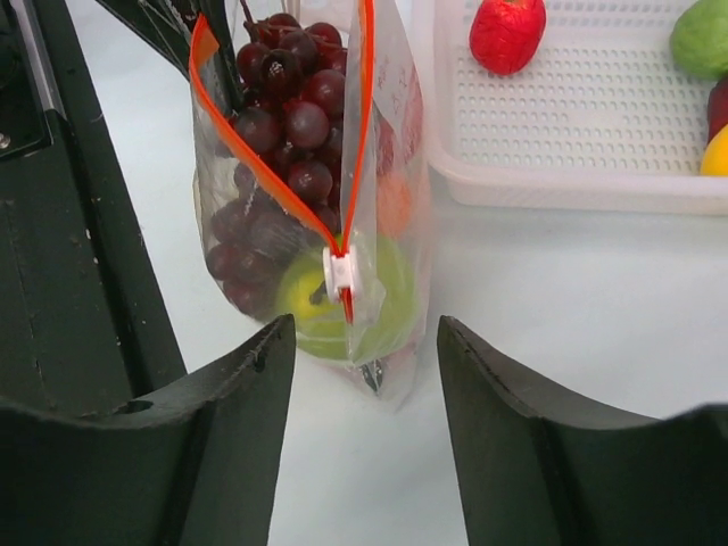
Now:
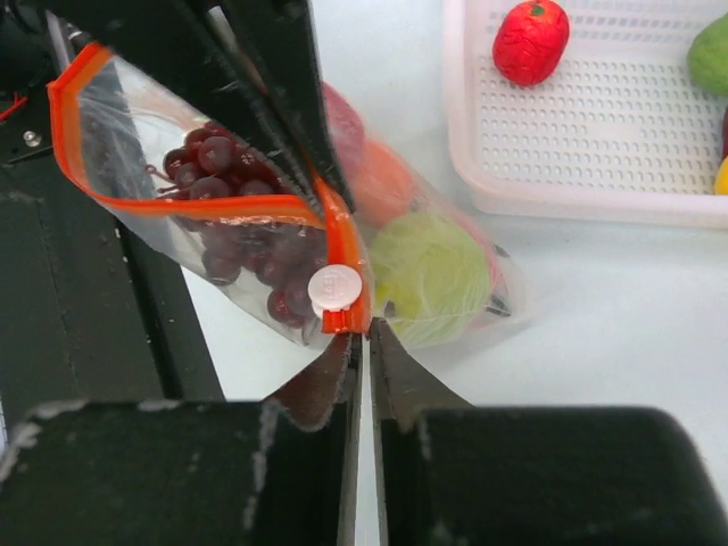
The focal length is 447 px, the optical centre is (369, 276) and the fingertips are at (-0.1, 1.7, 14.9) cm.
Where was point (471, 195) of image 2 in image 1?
[448, 186]
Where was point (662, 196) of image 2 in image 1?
[650, 178]
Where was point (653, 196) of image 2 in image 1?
[641, 178]
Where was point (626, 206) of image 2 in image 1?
[612, 189]
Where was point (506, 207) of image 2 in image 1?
[485, 196]
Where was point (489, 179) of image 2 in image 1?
[466, 168]
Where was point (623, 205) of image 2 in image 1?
[610, 188]
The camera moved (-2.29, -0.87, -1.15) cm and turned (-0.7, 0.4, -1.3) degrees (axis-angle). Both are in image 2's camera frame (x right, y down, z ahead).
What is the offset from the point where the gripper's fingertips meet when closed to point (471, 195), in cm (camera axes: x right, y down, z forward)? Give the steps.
Match in image 1: (448, 186)
Lens distortion: small
With the camera's turn undone = (448, 186) rotated by (0.7, -0.4, 1.3) degrees = (447, 182)
Parallax in x = 447 − 471 = -24 px
Pixels from centre = 447 − 369 = 78 px
Depth = (focal length × move right − pixels from centre × move ahead) / parallax = (447 × (-2.29) − 78 × (-1.15)) / (-24) = (-1023.63 − (-89.7)) / (-24) = -933.93 / (-24) = 38.9 cm
Right of the camera = (x − centre x) × depth / focal length = (471 − 369) × 38.9 / 447 = 8.9 cm
Down from the camera = (y − centre y) × depth / focal length = (195 − 276) × 38.9 / 447 = -7.0 cm
Offset = (right, down, depth) − fingertips = (8.9, -7.0, 38.9) − (-0.1, 1.7, 14.9) = (9.0, -8.7, 24.0) cm
Would closing now pinch that exact spot? no
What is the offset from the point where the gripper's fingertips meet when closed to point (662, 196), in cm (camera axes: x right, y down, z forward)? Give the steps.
Match in image 1: (650, 178)
Lens distortion: small
With the camera's turn undone = (650, 178) rotated by (0.7, -0.4, 1.3) degrees = (649, 179)
Parallax in y = 179 − 196 = -17 px
Pixels from centre = 179 − 276 = -97 px
Depth = (focal length × move down − pixels from centre × move ahead) / parallax = (447 × (-0.87) − (-97) × (-1.15)) / (-17) = (-388.89 − 111.55) / (-17) = -500.44 / (-17) = 29.4 cm
Right of the camera ≈ 19.6 cm
Down from the camera ≈ -5.4 cm
Offset = (right, down, depth) − fingertips = (19.6, -5.4, 29.4) − (-0.1, 1.7, 14.9) = (19.7, -7.1, 14.5) cm
Would closing now pinch that exact spot? no
